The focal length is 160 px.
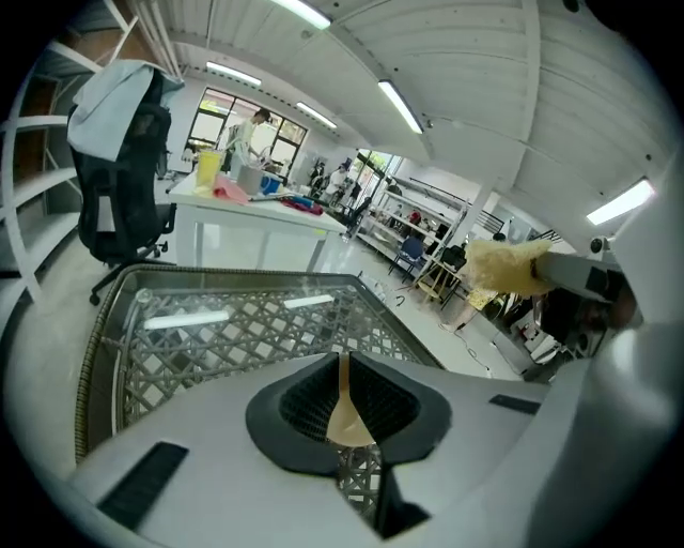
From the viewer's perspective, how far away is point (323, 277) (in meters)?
0.478

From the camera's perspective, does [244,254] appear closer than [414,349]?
No

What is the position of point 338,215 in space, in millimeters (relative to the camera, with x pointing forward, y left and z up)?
(3817, 100, 1409)

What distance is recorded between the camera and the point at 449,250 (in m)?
2.866

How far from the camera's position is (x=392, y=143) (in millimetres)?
3375

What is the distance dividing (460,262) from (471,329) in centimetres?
131.4

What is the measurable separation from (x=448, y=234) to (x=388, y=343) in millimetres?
3151

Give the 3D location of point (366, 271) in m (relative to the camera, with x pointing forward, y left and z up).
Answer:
(2.610, -0.387, 0.029)

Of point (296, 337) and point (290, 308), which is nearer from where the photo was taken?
point (296, 337)

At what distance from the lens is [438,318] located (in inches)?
91.36

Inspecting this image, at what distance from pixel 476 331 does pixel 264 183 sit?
382.2cm

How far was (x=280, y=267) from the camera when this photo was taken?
64.41 inches

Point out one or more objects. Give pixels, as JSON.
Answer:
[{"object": "scrubber", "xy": [502, 269]}]

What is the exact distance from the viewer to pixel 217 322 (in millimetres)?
220

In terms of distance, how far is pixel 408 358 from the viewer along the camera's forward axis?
0.345 meters

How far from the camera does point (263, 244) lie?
1250 mm

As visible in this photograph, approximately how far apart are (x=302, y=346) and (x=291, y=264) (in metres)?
1.599

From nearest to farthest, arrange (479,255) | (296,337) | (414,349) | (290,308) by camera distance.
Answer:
(479,255)
(296,337)
(290,308)
(414,349)
